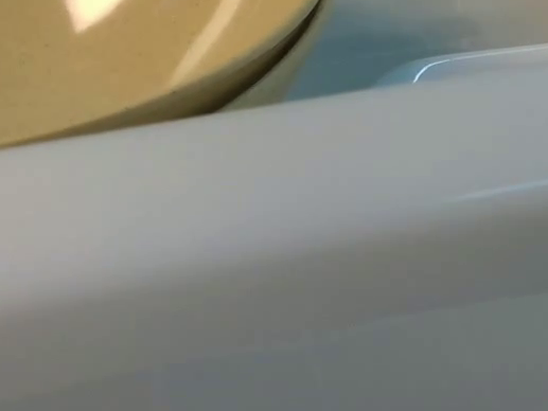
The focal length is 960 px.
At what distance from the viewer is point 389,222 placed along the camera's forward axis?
120 mm

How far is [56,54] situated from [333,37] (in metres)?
0.122

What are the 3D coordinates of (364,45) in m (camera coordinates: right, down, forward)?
(0.040, -0.072, 0.426)

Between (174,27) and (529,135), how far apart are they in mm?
264

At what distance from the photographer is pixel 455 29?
429 millimetres

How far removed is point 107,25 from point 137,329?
0.932 feet

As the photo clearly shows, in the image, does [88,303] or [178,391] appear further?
[178,391]

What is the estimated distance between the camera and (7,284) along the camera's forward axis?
0.120 meters

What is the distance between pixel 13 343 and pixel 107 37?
0.280 m

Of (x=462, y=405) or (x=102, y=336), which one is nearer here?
(x=102, y=336)

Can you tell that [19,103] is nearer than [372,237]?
No

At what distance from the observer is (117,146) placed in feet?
0.436

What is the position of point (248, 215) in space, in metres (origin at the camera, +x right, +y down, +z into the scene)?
(-0.003, 0.001, 0.122)

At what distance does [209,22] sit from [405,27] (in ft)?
0.365

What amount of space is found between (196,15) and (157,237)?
0.261m

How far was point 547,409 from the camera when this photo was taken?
0.646 ft

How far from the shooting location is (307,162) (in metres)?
0.128

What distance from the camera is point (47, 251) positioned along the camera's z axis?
0.398ft

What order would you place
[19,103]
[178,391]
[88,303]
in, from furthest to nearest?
[19,103]
[178,391]
[88,303]

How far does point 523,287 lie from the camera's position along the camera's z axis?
12.9cm

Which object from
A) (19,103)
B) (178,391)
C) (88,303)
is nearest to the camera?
(88,303)

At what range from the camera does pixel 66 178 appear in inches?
5.10

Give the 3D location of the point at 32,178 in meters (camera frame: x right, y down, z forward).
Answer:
(-0.031, -0.004, 0.130)
